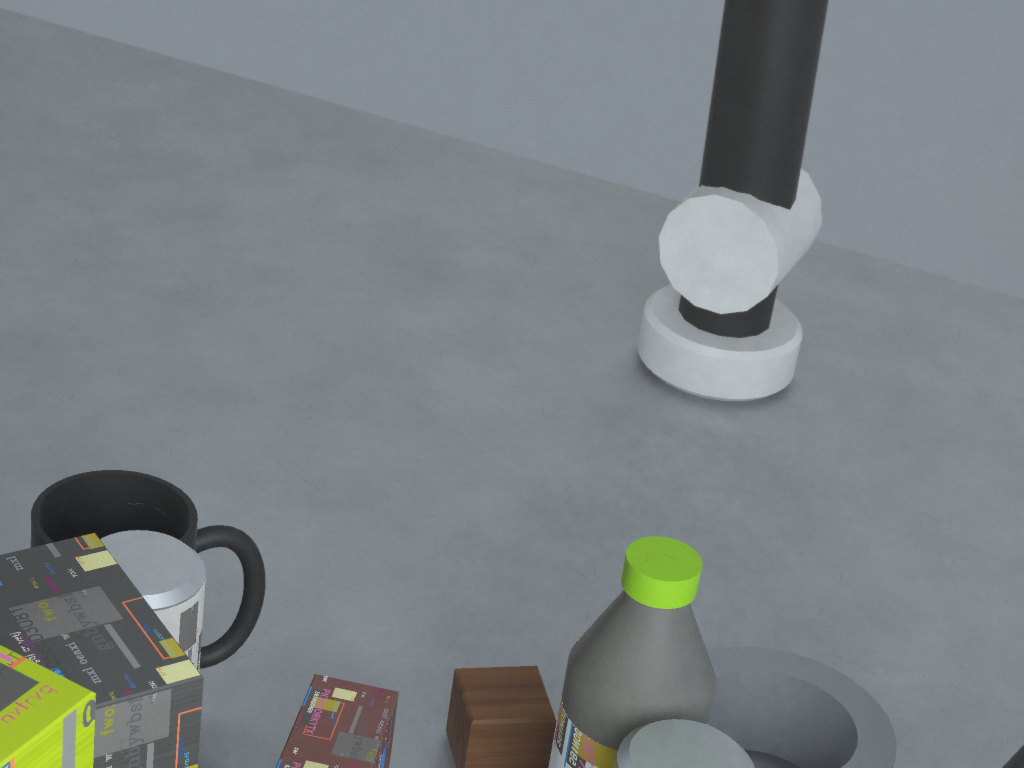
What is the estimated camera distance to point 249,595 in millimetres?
987

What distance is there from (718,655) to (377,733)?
174 mm

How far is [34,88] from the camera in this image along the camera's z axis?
1580 millimetres

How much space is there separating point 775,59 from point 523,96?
8.160 feet

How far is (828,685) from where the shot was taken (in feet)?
3.296

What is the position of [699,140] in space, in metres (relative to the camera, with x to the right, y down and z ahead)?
(0.314, -0.408, 3.622)

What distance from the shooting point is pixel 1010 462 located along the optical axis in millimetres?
1296

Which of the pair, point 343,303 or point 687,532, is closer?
point 687,532

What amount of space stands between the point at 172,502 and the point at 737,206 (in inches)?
17.20

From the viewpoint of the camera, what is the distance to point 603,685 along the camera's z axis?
845 mm

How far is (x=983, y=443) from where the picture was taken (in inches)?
51.61

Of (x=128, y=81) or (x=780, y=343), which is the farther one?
(x=128, y=81)

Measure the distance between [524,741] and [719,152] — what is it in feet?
1.409

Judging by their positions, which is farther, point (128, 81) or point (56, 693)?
point (128, 81)

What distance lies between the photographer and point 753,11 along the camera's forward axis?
121.5 centimetres

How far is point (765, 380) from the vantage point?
1312 mm

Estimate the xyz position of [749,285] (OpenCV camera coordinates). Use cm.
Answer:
(14.0, -5.8, 127.4)
